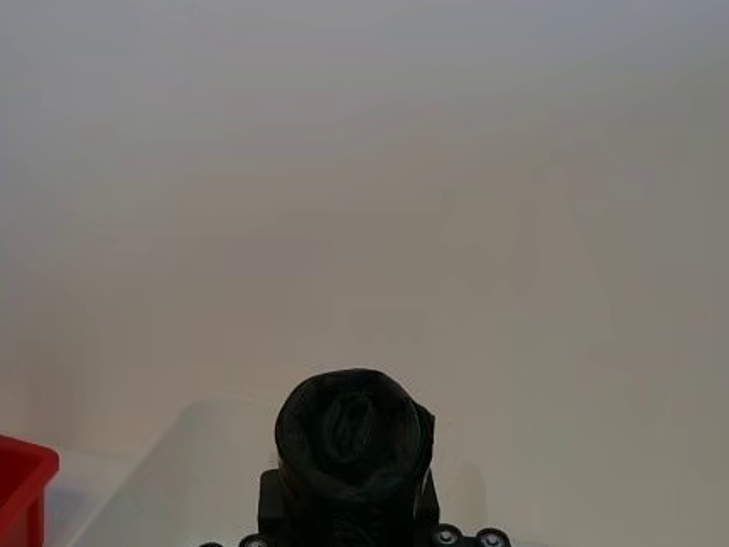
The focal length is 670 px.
(1) Which is further into the scene, the tall black roll at (x=353, y=483) or the spot at pixel (x=139, y=53)?
(A) the spot at pixel (x=139, y=53)
(B) the tall black roll at (x=353, y=483)
Solution: A
(2) How long would a straight line from the spot at pixel (x=139, y=53) to the tall black roll at (x=353, y=483) be?
(A) 72.5 centimetres
(B) 36.9 centimetres
Solution: B
(3) Depth ordering question: the spot at pixel (x=549, y=471) in front of the spot at pixel (x=199, y=7) relative to the camera?
(A) No
(B) Yes
Solution: A
(4) Would you say the spot at pixel (x=562, y=4) or the spot at pixel (x=562, y=546) is farther from the camera?
(A) the spot at pixel (x=562, y=546)
(B) the spot at pixel (x=562, y=4)
Solution: A
